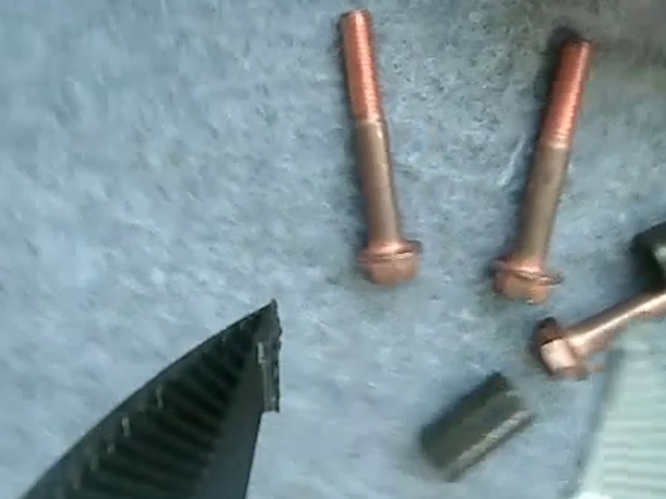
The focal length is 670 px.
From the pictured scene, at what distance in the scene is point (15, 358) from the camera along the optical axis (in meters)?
0.20

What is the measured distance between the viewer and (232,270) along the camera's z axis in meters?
0.20

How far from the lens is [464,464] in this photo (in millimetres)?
200

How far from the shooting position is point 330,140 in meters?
0.19

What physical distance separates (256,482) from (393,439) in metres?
0.05

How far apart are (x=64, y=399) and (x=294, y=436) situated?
2.84 inches

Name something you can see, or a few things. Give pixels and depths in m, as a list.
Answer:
- outer bolt (372, 151): 0.184 m

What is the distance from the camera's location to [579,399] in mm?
210

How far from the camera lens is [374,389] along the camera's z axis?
0.683 feet

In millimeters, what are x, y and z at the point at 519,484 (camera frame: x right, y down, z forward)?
(59, 75, 218)

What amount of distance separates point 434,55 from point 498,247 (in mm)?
58

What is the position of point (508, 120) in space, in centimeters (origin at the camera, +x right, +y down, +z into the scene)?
(4.9, -3.6, 18.5)

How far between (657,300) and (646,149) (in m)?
0.04

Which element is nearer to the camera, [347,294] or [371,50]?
[371,50]

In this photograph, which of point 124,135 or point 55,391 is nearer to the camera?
point 124,135

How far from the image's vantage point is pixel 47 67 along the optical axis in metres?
0.18

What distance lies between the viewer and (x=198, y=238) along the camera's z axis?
7.61 inches
